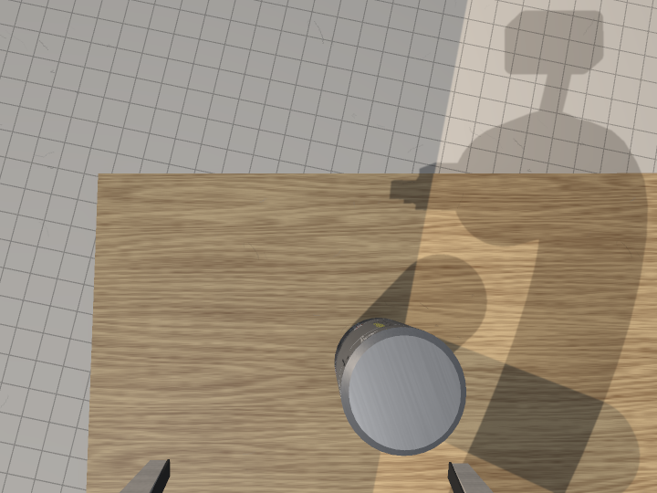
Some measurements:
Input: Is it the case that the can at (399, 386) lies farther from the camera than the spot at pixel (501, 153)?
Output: nope
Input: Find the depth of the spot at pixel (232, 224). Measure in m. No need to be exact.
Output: approximately 0.40 m
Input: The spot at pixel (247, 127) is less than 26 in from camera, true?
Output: yep
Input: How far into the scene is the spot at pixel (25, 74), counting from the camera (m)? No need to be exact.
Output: approximately 0.40 m
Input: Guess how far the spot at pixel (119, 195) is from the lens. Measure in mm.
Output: approximately 396 mm
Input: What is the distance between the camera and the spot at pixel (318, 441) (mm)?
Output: approximately 382 mm
